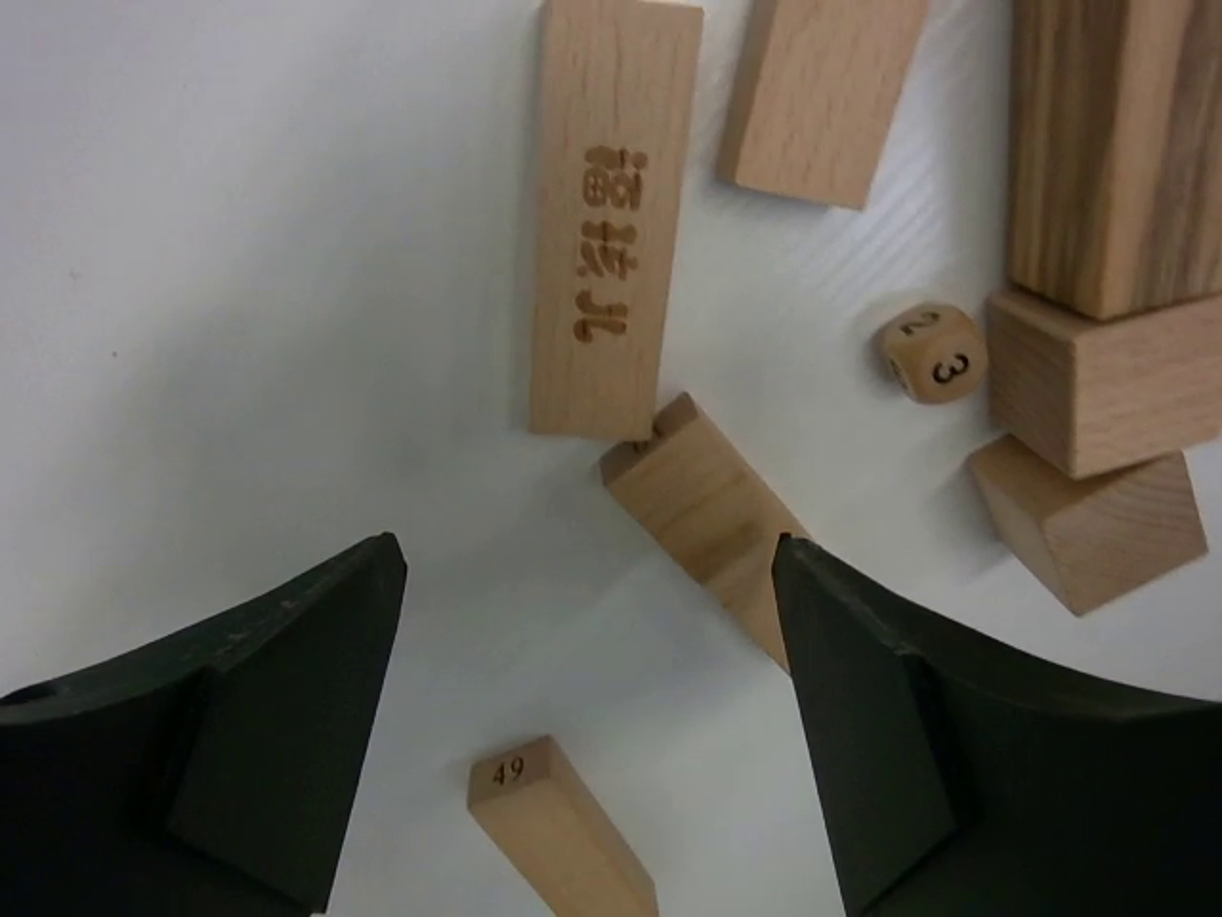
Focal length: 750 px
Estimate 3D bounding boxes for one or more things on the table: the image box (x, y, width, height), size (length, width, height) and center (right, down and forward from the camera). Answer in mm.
1. wooden dice: [878, 304, 109, 101]; [17, 16, 16]; [63, -22, 150] mm

